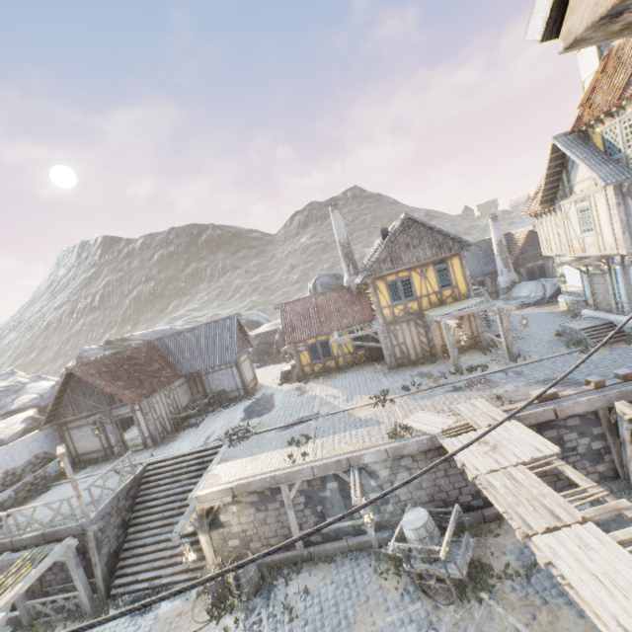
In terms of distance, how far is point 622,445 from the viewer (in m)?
10.5

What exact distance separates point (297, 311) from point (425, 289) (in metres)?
9.66

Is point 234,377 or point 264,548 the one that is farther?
point 234,377

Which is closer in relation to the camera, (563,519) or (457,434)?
(563,519)

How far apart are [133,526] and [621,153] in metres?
26.9

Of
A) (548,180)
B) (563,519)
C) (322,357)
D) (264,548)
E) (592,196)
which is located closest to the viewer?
(563,519)

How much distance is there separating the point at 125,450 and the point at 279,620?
45.1ft

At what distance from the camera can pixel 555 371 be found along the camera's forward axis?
1359cm

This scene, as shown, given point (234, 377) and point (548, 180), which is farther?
point (234, 377)

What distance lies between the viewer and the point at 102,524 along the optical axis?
13336mm

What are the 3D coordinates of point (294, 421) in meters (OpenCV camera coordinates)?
(-1.10, 5.45, 16.38)

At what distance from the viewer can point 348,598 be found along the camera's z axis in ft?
32.8

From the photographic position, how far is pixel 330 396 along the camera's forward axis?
1856cm

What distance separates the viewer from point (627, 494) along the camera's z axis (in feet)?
34.1

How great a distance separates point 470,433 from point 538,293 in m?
20.6

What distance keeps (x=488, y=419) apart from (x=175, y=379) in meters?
19.2

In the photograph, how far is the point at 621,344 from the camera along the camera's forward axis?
564 inches

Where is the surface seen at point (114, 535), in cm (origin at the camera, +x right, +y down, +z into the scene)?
(-877, 954, 1373)

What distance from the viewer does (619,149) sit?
1321cm

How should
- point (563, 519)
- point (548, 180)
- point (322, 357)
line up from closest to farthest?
point (563, 519), point (548, 180), point (322, 357)

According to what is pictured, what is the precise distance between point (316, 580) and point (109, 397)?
14.8 metres

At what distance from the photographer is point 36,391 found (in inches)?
1121

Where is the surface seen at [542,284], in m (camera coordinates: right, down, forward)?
(18.52, -2.54, 25.83)
